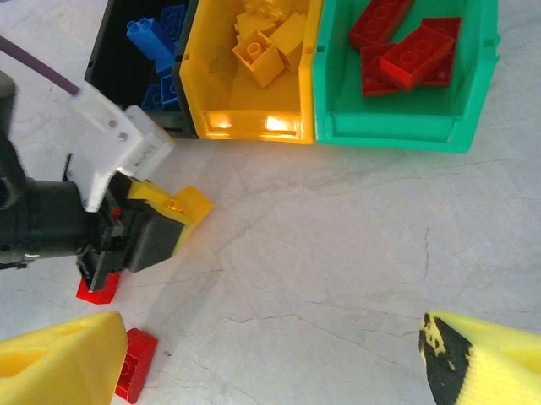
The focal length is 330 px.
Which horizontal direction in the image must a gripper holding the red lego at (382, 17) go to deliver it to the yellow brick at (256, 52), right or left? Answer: Left.
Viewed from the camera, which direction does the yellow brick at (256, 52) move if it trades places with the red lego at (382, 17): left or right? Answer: Right.
